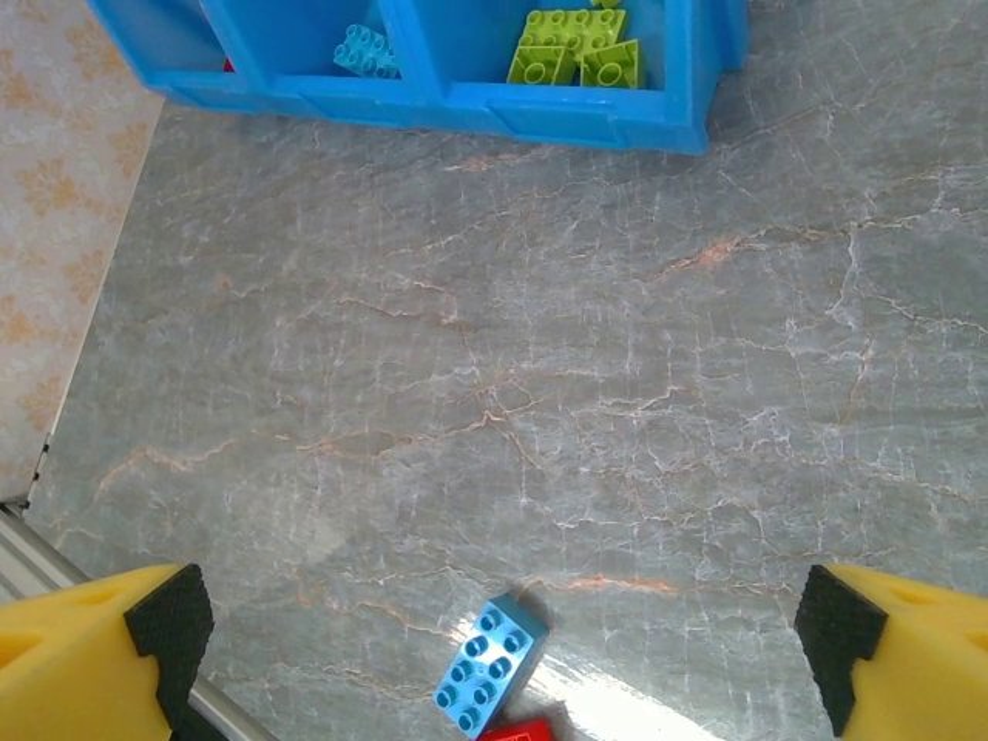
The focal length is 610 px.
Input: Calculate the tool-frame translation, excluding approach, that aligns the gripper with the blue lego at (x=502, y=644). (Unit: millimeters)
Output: It's 1 millimeter right and 185 millimeters down in the gripper's frame.
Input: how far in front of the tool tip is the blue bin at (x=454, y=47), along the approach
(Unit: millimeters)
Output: I'd say 305 millimeters.
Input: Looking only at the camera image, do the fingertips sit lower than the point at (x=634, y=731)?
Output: No.
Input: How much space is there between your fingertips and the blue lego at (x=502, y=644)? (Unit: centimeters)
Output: 23 centimeters, roughly.
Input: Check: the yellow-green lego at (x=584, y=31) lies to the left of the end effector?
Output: no
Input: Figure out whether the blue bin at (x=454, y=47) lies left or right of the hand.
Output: Left, I think.
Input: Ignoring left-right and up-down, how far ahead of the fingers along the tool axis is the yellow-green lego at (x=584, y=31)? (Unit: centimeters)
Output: Around 33 centimeters forward.
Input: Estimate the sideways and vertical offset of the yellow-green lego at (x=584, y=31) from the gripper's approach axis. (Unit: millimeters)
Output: Shift 49 millimeters right and 95 millimeters up.
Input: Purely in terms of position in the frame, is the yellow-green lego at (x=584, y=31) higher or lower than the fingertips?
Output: The yellow-green lego at (x=584, y=31) is higher in the frame.
